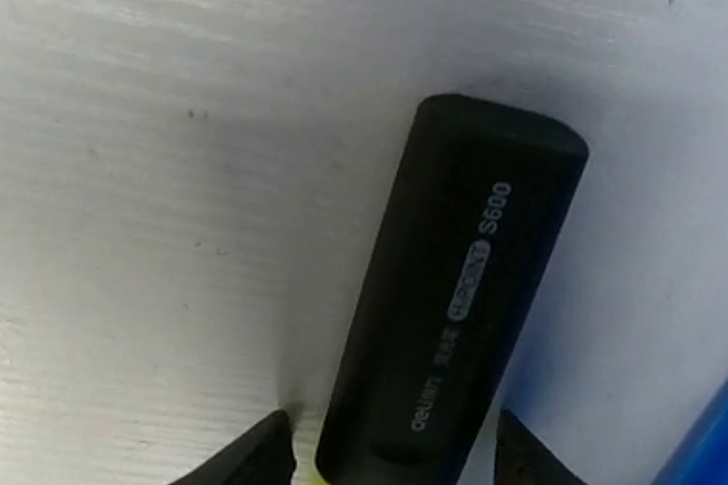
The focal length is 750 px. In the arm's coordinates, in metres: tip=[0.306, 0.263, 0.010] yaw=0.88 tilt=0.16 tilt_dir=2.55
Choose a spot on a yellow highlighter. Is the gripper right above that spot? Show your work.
Yellow highlighter: pixel (433, 315)
Where the gripper would land: (392, 428)
Error right in the image ≈ 0.008 m
Error up in the image ≈ 0.040 m
Image right, in the arm's axes = (cos(yaw), sin(yaw)) = (cos(0.88), sin(0.88)) = (0.637, 0.771)
Image up, in the arm's axes = (-sin(yaw), cos(yaw)) = (-0.771, 0.637)
Move = error right * image right + error up * image up = 0.008 * (0.637, 0.771) + 0.040 * (-0.771, 0.637) = (-0.026, 0.032) m
Target = tip + move = (0.306, 0.263) + (-0.026, 0.032) = (0.280, 0.295) m
Distance to move = sqrt((-0.026)^2 + 0.032^2) = 0.041 m
Lined up (within 0.02 m)? 0.041 >= 0.02, so no
